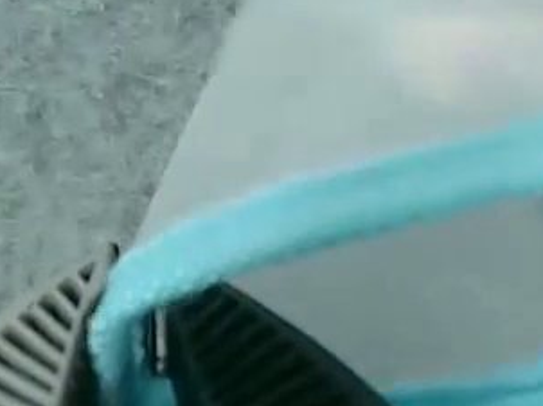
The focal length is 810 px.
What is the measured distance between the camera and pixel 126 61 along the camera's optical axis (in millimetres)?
258

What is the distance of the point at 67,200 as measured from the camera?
0.233 meters

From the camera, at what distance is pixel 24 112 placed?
24.9cm

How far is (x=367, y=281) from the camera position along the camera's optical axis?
19.6 centimetres

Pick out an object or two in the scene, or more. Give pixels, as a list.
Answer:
- pouch (493, 97)

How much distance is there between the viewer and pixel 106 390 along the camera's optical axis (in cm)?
10.8

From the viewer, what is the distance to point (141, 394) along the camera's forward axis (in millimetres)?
116

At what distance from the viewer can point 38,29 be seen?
26.7cm

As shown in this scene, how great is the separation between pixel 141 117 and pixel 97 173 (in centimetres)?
2.3

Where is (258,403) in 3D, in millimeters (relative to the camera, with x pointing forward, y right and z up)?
(94, -2, -22)

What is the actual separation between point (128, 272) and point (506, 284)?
113 millimetres

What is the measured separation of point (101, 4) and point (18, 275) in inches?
4.03

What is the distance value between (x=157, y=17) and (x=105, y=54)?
23 millimetres

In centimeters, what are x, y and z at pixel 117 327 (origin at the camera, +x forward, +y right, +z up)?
(10.5, -2.0, -1.6)

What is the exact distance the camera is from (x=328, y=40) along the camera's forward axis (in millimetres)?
211
